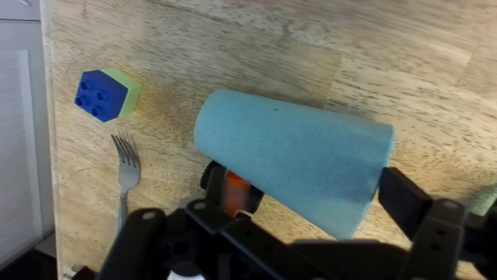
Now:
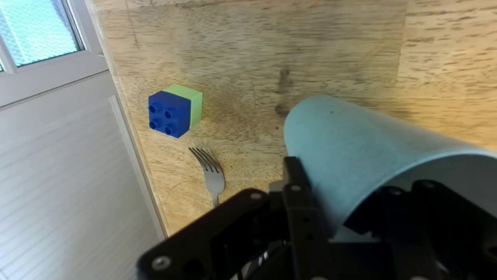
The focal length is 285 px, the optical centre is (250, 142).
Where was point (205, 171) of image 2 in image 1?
[122, 162]
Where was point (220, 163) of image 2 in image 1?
[140, 158]
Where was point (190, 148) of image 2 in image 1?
[113, 136]
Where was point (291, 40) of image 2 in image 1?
[239, 66]
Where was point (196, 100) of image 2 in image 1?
[134, 90]
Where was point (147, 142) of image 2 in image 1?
[63, 116]
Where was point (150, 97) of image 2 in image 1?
[84, 72]
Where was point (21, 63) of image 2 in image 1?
out of view
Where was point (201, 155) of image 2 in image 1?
[122, 145]
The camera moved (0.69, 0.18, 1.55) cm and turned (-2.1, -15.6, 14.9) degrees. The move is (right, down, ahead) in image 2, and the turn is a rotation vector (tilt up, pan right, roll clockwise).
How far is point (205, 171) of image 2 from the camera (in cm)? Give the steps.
Same point in image 1: (122, 162)
Lens distortion: small
Corrected for the turn = (122, 162) rotated by (2.1, 15.6, -14.9) degrees = (214, 171)
Disparity in x = 214 - 205 = 9 px, too small to triangulate
Depth by eye ≈ 31.0 cm
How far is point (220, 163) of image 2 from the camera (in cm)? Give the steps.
Same point in image 1: (140, 158)
Lens distortion: small
Corrected for the turn = (140, 158) rotated by (2.1, 15.6, -14.9) degrees = (228, 163)
Disparity in x = 228 - 220 = 8 px, too small to triangulate
Depth by eye ≈ 30.1 cm
